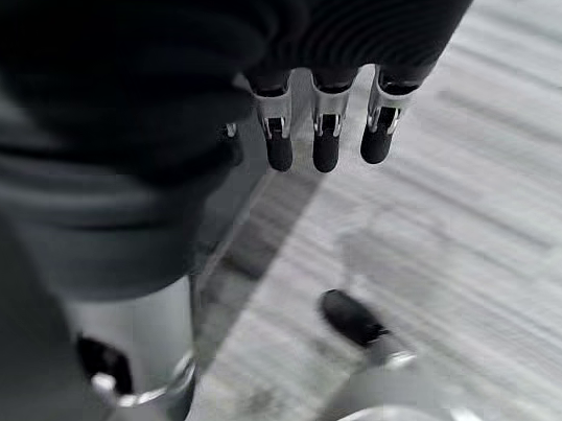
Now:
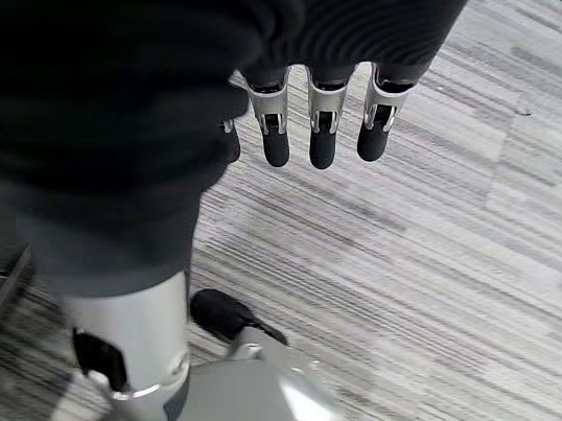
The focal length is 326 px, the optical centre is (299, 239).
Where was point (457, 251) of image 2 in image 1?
out of view
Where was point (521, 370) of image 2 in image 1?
out of view
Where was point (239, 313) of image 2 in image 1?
[370, 321]
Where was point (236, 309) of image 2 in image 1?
[366, 317]
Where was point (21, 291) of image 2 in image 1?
hidden
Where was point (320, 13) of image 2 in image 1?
on the gripper
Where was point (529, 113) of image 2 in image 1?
out of view
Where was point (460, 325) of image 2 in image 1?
out of view
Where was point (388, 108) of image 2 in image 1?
on the gripper
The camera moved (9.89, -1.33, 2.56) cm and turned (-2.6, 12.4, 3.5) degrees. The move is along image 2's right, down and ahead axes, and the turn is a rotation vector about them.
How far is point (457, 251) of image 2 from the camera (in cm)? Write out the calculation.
In image 1: out of view, so can't triangulate
Depth by eye ≈ 59.9 cm
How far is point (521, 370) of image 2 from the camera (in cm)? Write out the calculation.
In image 1: out of view, so can't triangulate
Depth by eye ≈ 56.0 cm
